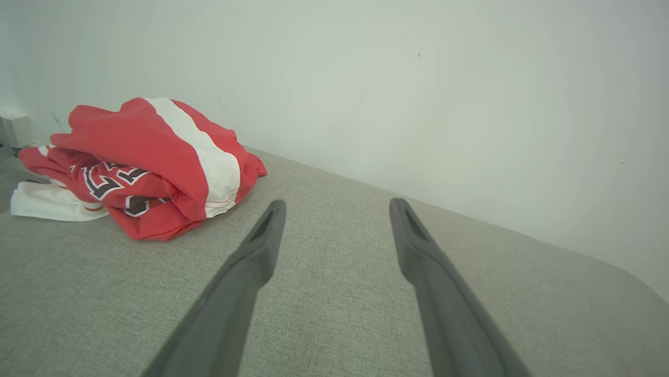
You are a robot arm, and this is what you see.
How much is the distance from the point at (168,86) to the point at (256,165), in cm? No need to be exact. I'd say 42 centimeters.
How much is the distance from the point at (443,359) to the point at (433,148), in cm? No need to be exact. I'd say 60 centimeters.
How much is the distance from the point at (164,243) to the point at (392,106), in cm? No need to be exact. I'd say 50 centimeters.
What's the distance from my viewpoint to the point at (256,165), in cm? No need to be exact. Estimated at 37 centimeters.
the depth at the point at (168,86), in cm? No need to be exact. It's about 58 centimeters away.
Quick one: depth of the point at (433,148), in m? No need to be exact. 0.60 meters or so.
